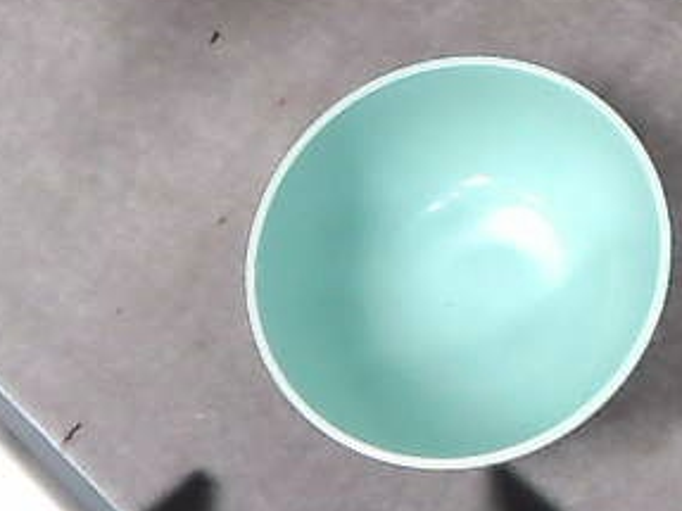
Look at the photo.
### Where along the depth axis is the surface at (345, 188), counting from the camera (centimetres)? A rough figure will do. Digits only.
34

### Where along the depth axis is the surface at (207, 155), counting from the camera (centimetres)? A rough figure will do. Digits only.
40

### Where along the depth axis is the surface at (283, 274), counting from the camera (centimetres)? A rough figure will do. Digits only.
32

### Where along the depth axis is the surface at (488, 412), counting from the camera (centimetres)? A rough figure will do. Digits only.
31

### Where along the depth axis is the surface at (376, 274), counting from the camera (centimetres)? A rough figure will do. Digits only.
35

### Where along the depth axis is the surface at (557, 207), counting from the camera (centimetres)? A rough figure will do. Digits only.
34

